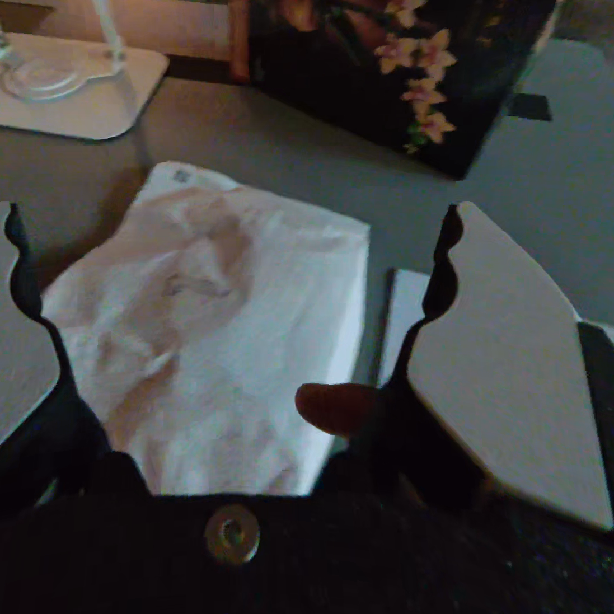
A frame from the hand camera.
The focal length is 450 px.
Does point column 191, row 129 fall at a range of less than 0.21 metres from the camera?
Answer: no
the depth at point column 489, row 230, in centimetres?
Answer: about 11.1 centimetres
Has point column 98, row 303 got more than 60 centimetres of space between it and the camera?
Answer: no
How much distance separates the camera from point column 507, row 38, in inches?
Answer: about 11.7 inches
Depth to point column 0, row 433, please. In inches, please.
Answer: about 2.4 inches
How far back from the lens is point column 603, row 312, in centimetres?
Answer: about 34.4 centimetres
